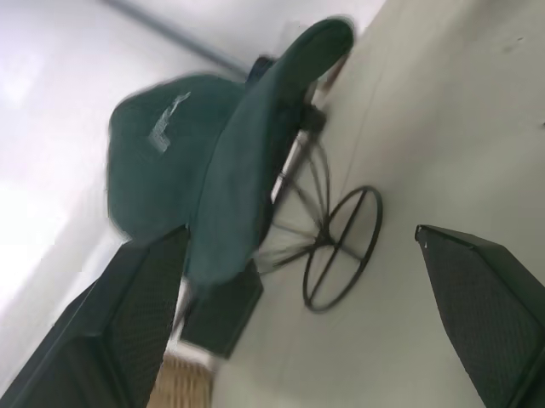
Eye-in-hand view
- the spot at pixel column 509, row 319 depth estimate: 65 mm.
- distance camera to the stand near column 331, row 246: 331 mm.
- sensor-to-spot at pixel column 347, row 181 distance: 382 mm.
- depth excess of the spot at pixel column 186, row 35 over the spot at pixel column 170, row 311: 756 mm.
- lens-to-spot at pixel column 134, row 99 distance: 286 mm.
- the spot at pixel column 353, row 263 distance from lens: 281 mm.
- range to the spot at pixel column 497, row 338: 68 mm.
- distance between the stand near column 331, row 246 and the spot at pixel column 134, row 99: 224 mm.
